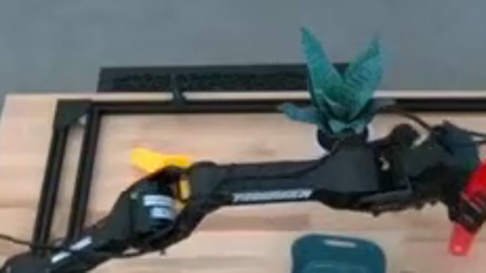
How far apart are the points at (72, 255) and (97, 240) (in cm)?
5.1
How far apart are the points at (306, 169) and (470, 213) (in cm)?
24.9
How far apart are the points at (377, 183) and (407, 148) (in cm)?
17.4
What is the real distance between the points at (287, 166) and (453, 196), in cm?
25.9
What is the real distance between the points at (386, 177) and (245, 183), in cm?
18.7
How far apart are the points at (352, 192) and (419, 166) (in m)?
0.088
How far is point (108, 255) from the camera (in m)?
0.841
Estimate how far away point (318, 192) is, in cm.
78.3
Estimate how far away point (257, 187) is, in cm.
76.6
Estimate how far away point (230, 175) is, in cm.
76.6
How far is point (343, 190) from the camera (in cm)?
77.9
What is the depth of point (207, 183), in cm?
75.3
